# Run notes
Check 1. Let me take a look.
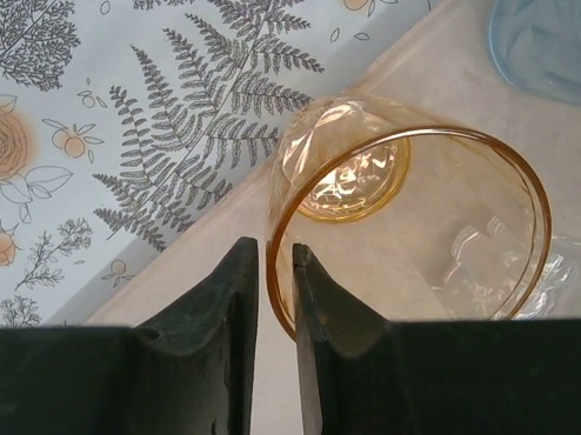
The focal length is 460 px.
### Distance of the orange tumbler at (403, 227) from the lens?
Roughly 23.4 cm

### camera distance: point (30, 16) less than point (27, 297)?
Yes

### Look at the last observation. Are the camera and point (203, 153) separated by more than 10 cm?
Yes

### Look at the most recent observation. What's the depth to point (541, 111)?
Roughly 21.3 cm

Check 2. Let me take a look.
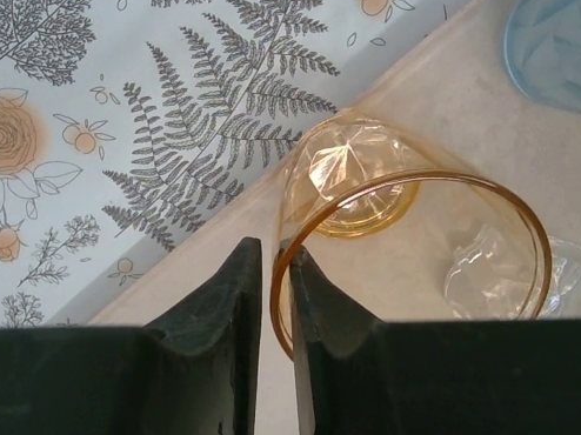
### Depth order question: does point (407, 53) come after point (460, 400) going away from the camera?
Yes

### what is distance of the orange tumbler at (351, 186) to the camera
Roughly 21.5 cm

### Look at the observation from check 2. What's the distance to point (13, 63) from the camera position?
Roughly 21.3 cm

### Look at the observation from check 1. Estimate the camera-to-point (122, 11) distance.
Roughly 20.7 cm

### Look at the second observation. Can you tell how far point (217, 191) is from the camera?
Roughly 23.0 cm

